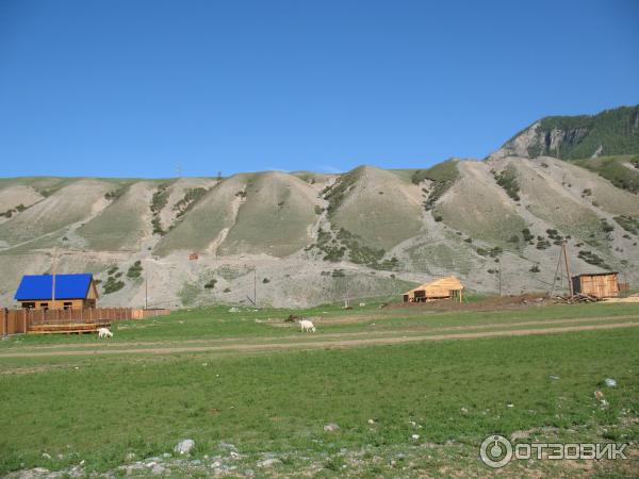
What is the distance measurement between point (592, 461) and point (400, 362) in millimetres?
12833

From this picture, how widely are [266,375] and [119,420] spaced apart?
701 cm

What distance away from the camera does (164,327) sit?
5244cm

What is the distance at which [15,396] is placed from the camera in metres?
18.9

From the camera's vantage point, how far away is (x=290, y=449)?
38.5 ft

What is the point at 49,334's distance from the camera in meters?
48.4

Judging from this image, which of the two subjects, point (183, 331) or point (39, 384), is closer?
point (39, 384)

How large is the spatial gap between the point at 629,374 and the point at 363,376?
335 inches

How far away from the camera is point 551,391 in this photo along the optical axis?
52.5ft

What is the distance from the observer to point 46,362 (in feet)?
93.4

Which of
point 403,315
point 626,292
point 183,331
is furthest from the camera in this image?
point 626,292

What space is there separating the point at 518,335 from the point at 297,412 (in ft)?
66.2

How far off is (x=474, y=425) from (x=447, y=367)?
8567mm

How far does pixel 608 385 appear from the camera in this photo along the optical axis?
1616 cm

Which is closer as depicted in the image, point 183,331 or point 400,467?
point 400,467

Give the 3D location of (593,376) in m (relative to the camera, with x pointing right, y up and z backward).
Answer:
(8.61, -4.30, -17.98)

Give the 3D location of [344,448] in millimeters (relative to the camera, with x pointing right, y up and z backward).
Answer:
(510, -4263, -11672)

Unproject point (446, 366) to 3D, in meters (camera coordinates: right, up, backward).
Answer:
(4.76, -4.76, -21.45)

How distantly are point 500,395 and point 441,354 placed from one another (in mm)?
8856

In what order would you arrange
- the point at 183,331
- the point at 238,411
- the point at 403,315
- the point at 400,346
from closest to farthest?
the point at 238,411 → the point at 400,346 → the point at 183,331 → the point at 403,315

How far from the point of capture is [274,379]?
20.3 metres

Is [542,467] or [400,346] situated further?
[400,346]

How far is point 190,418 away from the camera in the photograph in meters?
15.0
